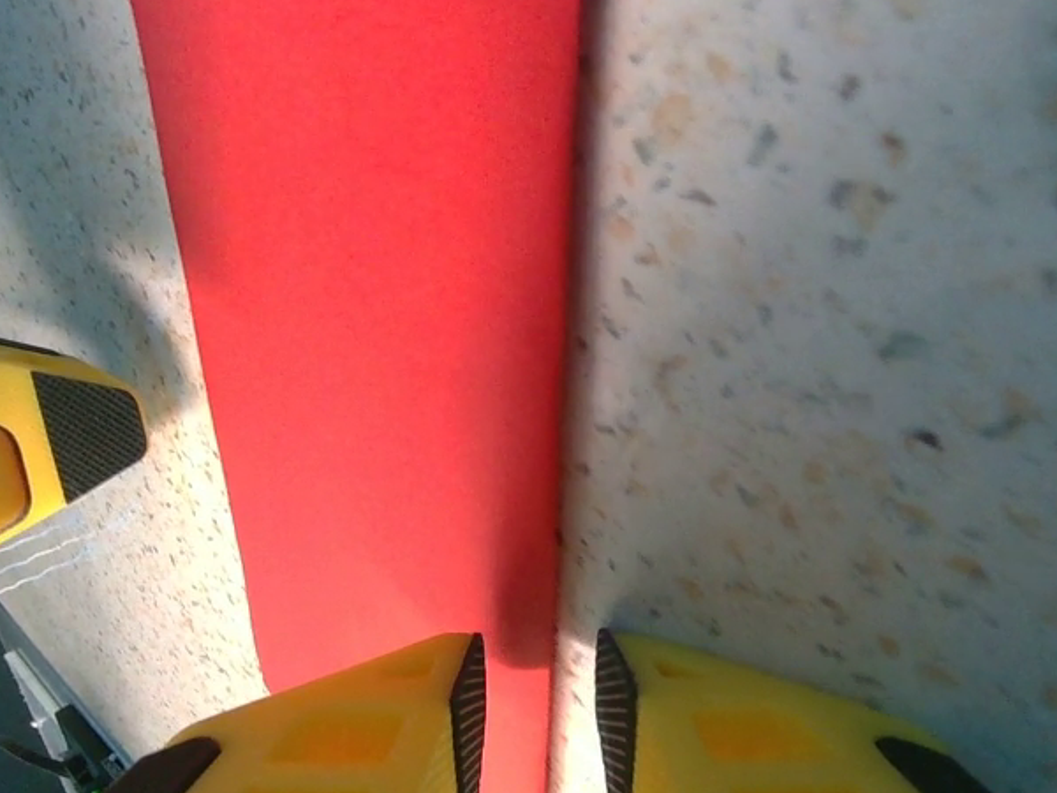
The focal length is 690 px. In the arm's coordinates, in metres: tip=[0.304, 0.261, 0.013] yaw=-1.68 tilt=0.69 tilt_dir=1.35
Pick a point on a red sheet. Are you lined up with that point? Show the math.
Red sheet: at (363, 138)
Going straight down, the gripper lands at: (568, 644)
Error right in the picture ~ -0.029 m
Error up in the picture ~ 0.066 m
Picture right, in the arm's axes = (cos(yaw), sin(yaw)) = (cos(-1.68), sin(-1.68)) = (-0.109, -0.994)
Picture up, in the arm's axes = (-sin(yaw), cos(yaw)) = (0.994, -0.109)
Move = error right * picture right + error up * picture up = -0.029 * (-0.109, -0.994) + 0.066 * (0.994, -0.109) = (0.069, 0.022) m
Target = tip + move = (0.304, 0.261) + (0.069, 0.022) = (0.373, 0.283) m
Distance to move = sqrt(0.069**2 + 0.022**2) = 0.072 m
Lined up (within 0.02 m)? 0.072 >= 0.02, so no
